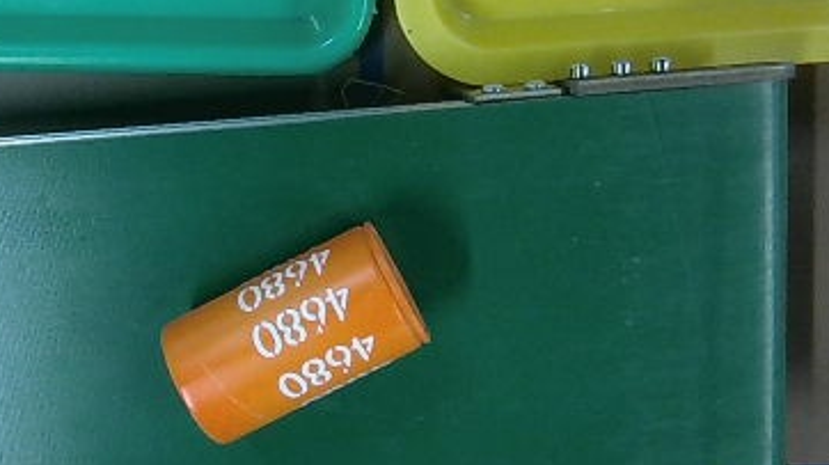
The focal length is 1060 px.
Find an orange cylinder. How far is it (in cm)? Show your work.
Pixel: (324, 317)
Opposite edges: (181, 390), (402, 280)
Size in pixels = sqrt((402 - 181)**2 + (390 - 280)**2) = 247 px
Actual size ~ 8.3 cm
Depth = focal length * actual size / size in pixels = 1060 * 8.3 / 247 = 35.6 cm
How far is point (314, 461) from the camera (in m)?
0.39
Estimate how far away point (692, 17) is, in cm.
42.2
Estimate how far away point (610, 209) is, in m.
0.38
